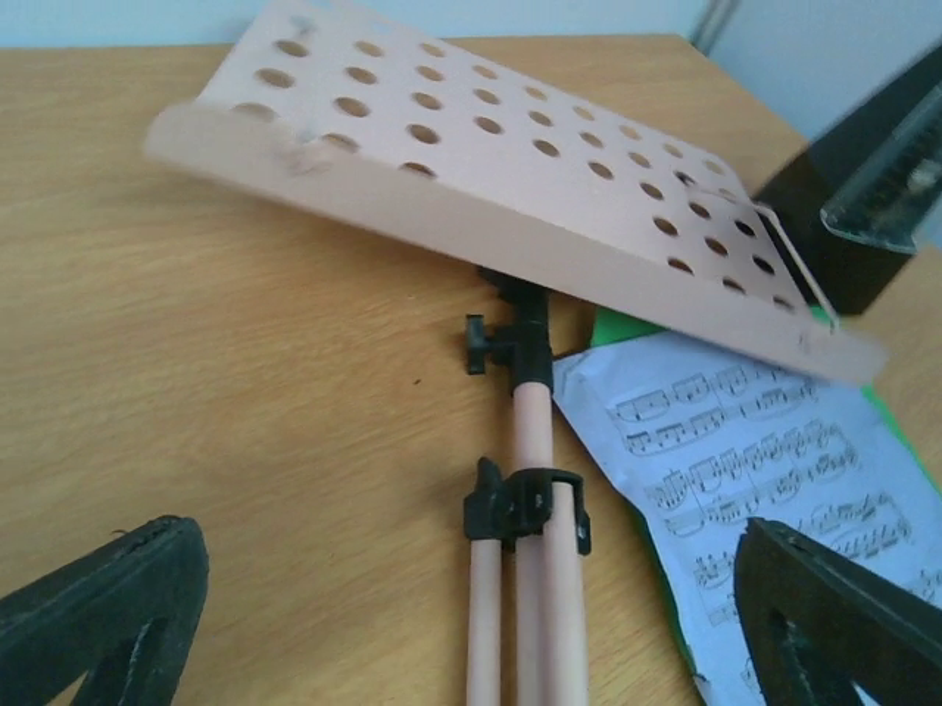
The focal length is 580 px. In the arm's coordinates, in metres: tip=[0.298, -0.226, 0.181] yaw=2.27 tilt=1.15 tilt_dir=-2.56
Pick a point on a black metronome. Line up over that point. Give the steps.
Black metronome: pixel (855, 202)
Spot straight below the gripper: (359, 701)
Offset right in the image ≈ 0.278 m
Offset up in the image ≈ 0.285 m
Image right, in the arm's axes = (cos(yaw), sin(yaw)) = (cos(2.27), sin(2.27)) = (-0.644, 0.765)
Image up, in the arm's axes = (-sin(yaw), cos(yaw)) = (-0.765, -0.644)
Move = offset right · image right + offset up · image up = 0.278 · (-0.644, 0.765) + 0.285 · (-0.765, -0.644) = (-0.397, 0.029) m
New position = tip + move = (0.298, -0.226) + (-0.397, 0.029) = (-0.099, -0.197) m
Distance to move = √((-0.397)² + 0.029²) = 0.398 m
Lined up before moving (within 0.02 m)? 0.398 ≥ 0.02, so no
